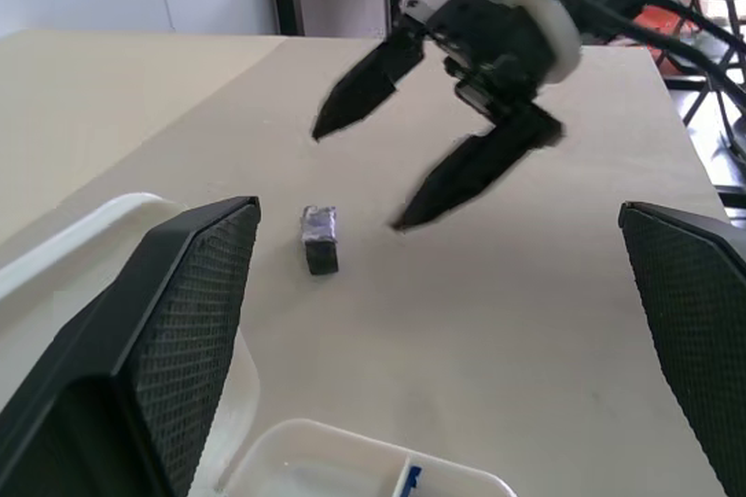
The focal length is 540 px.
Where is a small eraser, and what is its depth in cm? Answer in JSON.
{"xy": [318, 218], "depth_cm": 27.7}
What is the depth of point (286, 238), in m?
0.29
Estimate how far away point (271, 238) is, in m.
0.29
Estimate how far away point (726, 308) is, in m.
0.07
